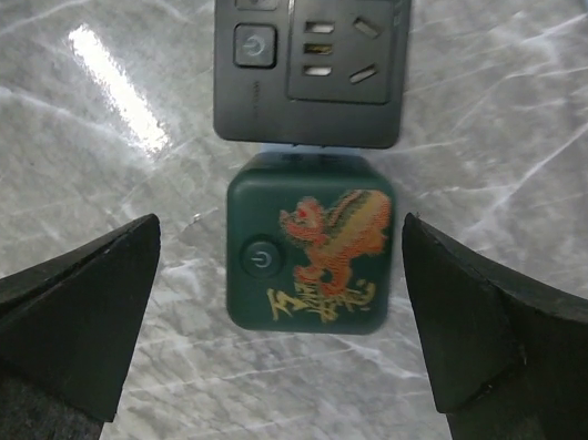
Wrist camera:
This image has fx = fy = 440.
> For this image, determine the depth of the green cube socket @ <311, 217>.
141 millimetres
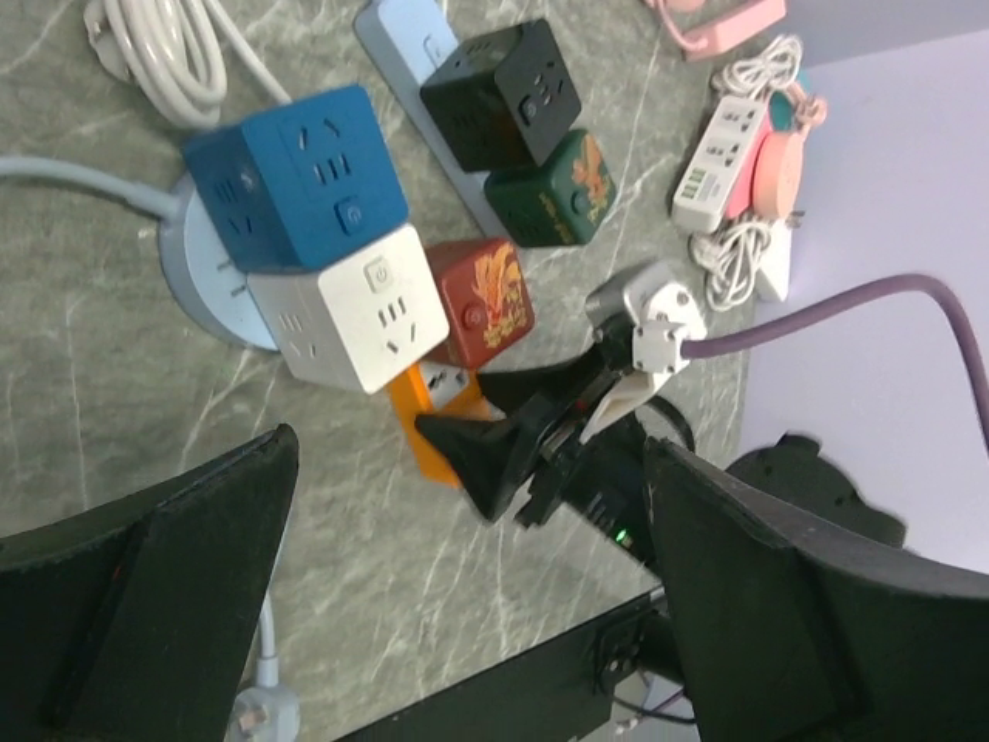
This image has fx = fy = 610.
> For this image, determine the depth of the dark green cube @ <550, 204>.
365 millimetres
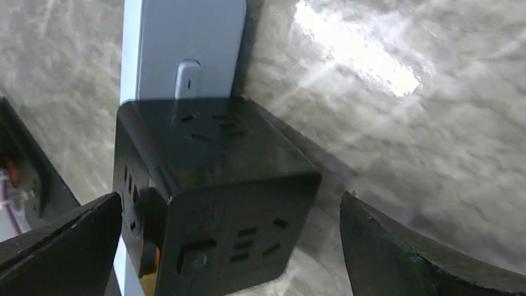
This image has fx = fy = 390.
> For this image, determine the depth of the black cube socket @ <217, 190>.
120 millimetres
